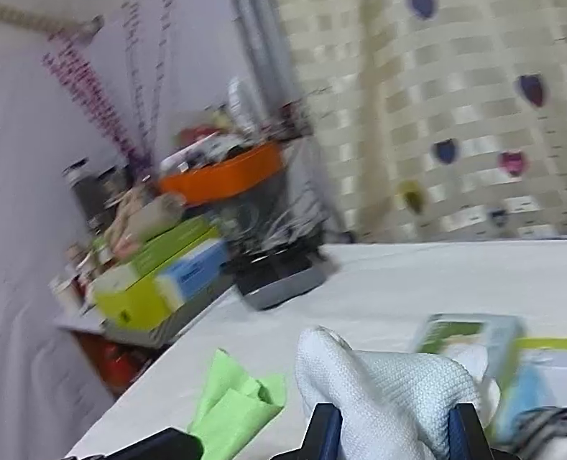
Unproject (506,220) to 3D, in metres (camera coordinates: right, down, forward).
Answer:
(0.408, -0.027, 0.747)

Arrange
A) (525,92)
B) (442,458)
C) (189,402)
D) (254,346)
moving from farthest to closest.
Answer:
(525,92) > (254,346) > (189,402) > (442,458)

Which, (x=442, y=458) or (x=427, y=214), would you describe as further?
(x=427, y=214)

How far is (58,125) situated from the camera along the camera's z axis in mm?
1231

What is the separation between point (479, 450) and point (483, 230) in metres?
0.758

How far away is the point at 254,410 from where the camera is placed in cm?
18.6

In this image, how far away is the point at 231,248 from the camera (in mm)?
879

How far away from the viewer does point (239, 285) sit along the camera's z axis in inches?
27.26

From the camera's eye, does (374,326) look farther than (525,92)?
No

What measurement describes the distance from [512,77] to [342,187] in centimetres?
37.2

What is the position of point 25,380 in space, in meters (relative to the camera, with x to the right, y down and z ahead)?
(-0.811, 0.397, 1.123)

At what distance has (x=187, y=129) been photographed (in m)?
1.064

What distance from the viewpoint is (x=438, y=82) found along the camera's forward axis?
0.714 m

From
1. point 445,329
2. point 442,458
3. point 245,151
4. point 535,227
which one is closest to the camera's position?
point 442,458

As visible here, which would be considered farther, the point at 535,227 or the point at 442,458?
the point at 535,227

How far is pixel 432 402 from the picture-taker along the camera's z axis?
105 millimetres

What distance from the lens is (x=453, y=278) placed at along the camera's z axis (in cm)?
55.2

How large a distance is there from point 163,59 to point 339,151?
2.125ft

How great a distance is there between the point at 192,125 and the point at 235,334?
2.012 feet

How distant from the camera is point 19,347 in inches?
44.48

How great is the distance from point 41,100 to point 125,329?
2.745 ft

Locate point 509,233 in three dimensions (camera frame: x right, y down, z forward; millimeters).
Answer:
(415, -3, 748)

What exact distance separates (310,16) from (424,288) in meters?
0.525
